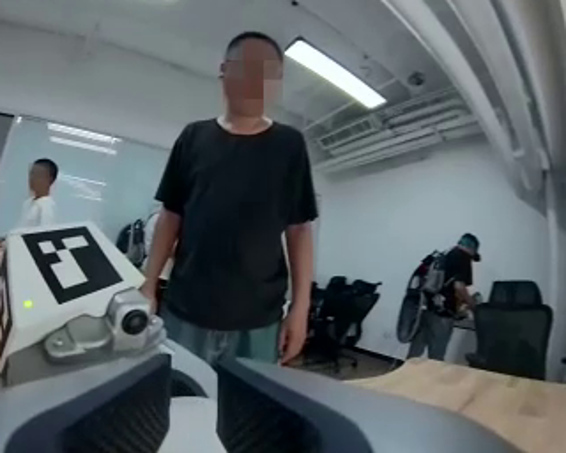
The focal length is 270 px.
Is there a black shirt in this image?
yes
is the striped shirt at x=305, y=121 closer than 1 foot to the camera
I don't see a striped shirt.
